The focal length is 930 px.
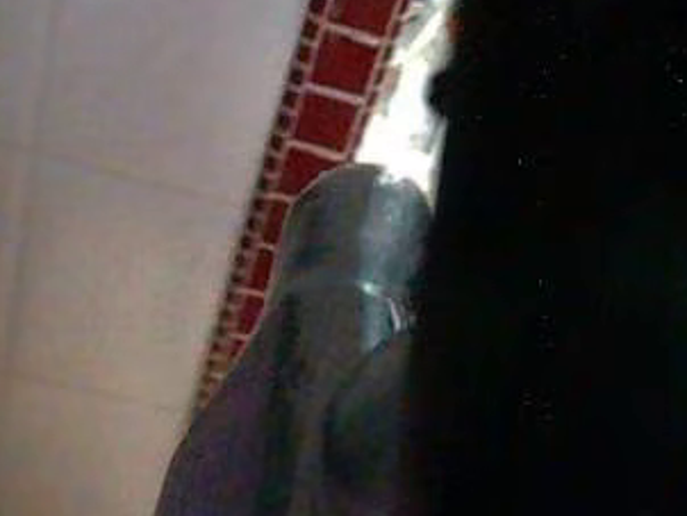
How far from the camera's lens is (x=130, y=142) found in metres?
0.721

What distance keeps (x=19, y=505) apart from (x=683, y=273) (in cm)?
96.8

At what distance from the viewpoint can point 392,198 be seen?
0.097 m

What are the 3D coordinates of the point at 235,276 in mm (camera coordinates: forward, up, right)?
(783, -14, -89)

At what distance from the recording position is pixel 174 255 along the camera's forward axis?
77.6 cm

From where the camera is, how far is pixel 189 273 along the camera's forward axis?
2.576 ft

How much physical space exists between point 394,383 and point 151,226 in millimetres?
720

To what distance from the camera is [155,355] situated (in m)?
0.831

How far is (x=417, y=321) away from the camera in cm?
5.8

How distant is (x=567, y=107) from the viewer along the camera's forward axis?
47mm

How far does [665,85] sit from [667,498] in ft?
0.083

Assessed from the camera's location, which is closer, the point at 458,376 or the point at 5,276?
the point at 458,376

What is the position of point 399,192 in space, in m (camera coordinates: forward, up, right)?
(0.097, 0.007, 0.006)

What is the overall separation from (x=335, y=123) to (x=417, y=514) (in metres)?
0.661

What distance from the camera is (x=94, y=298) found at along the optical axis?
2.627 ft

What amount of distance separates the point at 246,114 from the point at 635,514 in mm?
669

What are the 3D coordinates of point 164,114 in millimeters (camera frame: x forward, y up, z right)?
(708, 110, -135)

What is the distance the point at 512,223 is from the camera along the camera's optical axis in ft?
0.167

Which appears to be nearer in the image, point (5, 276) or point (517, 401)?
point (517, 401)
